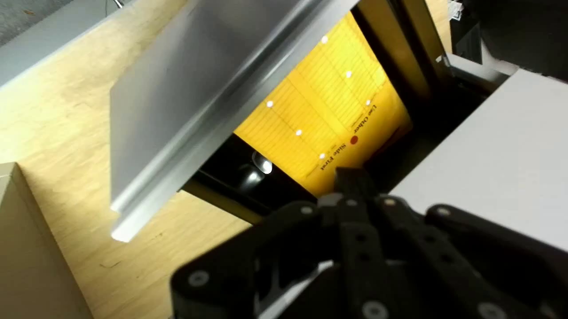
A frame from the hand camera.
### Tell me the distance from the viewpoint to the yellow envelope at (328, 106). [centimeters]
I'd estimate 51.5 centimeters.

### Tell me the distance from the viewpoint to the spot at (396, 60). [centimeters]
I'd estimate 48.9 centimeters.

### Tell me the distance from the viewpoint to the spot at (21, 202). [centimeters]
I'd estimate 49.1 centimeters.

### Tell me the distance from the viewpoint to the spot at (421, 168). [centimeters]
I'd estimate 36.7 centimeters.

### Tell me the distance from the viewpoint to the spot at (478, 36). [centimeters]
I'd estimate 80.8 centimeters.

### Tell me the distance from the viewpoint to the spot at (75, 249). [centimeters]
I'd estimate 64.2 centimeters.

